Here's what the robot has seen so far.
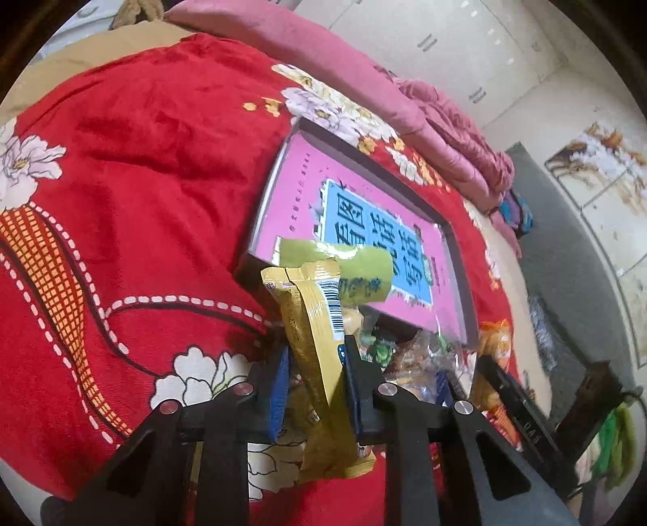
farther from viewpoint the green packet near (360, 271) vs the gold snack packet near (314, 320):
The green packet
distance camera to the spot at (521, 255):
1252 mm
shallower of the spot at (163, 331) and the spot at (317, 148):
The spot at (163, 331)
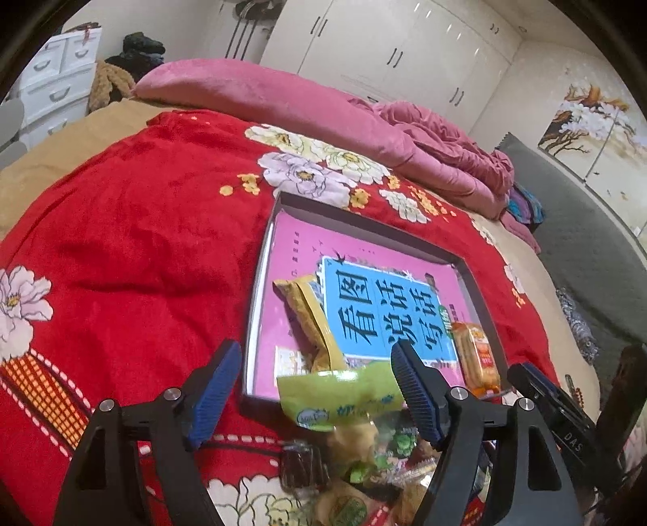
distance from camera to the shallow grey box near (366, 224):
317 mm
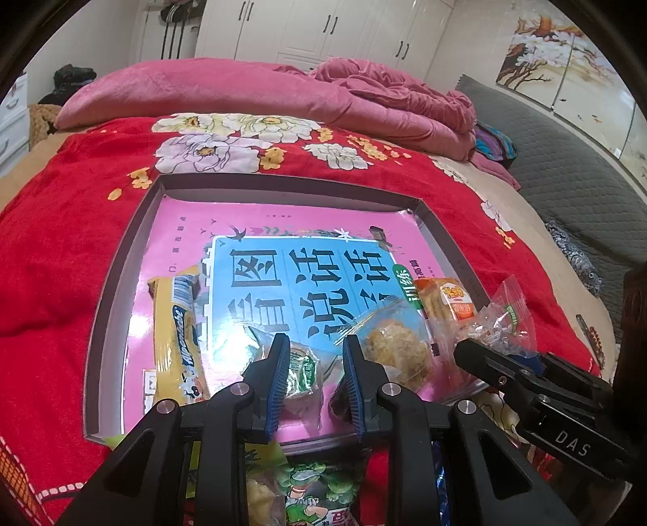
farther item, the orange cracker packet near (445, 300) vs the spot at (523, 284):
The spot at (523, 284)
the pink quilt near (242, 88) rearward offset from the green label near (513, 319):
282 mm
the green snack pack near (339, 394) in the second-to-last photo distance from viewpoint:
132 mm
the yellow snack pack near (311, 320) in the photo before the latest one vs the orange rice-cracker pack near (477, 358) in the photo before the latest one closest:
The yellow snack pack
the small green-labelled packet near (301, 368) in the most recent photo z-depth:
125 mm
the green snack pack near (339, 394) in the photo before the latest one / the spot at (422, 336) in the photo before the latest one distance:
159 mm
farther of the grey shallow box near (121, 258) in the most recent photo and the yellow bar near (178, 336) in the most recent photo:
The grey shallow box
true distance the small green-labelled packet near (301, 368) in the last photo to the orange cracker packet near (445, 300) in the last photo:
131 mm
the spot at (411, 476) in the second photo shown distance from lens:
120 mm
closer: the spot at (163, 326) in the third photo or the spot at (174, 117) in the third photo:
The spot at (163, 326) in the third photo
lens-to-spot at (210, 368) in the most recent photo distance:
132 mm
